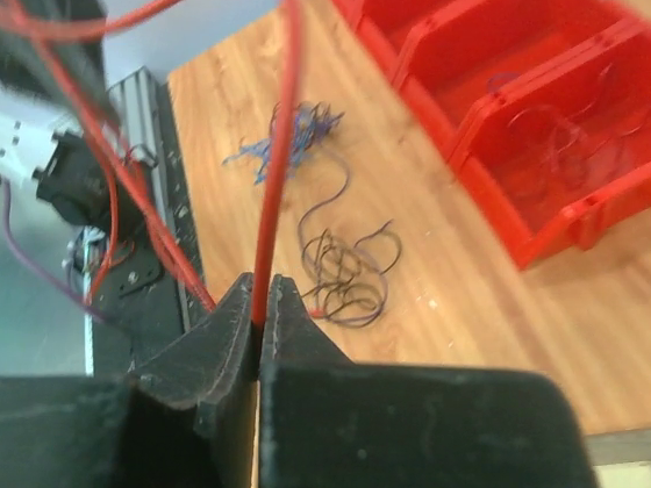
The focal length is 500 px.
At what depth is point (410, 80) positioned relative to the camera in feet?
1.663

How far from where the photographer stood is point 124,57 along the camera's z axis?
76.9 centimetres

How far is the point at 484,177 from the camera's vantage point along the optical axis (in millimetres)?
430

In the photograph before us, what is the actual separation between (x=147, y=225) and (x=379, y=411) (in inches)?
24.02

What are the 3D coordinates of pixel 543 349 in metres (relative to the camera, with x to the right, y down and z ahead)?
(0.167, 0.081, 0.402)

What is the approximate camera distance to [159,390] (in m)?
0.066

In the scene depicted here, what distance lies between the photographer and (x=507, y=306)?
426mm

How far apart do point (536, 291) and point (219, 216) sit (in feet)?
1.139

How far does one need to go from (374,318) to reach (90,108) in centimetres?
33.6

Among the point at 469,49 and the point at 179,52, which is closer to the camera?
the point at 469,49

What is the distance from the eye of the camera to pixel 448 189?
1.616ft

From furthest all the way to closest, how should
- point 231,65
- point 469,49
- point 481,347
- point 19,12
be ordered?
point 231,65
point 469,49
point 481,347
point 19,12

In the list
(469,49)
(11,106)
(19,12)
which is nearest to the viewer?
(19,12)

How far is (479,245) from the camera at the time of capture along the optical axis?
458mm

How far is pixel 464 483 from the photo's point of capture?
31 mm

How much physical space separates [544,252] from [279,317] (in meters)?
0.360

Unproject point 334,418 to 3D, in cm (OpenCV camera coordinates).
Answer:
(0.0, 1.1, 3.3)

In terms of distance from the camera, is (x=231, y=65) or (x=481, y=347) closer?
(x=481, y=347)

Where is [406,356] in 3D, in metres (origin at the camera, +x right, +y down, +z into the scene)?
(0.068, 0.096, 0.437)

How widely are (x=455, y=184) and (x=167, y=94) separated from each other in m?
0.488

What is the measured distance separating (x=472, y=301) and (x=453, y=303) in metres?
0.015

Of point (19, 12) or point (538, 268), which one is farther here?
point (538, 268)

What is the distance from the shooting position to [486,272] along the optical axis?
1.459ft
